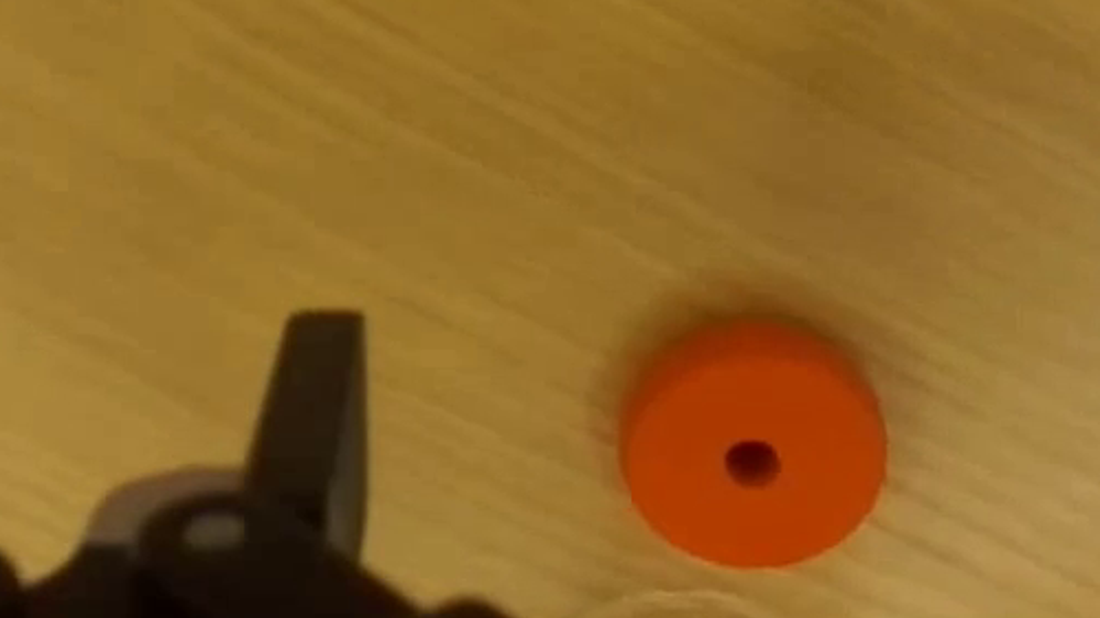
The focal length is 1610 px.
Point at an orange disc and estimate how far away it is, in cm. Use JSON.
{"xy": [749, 438], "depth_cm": 22.8}
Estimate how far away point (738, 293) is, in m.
0.226
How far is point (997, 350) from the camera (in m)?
0.227
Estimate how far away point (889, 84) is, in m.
0.212
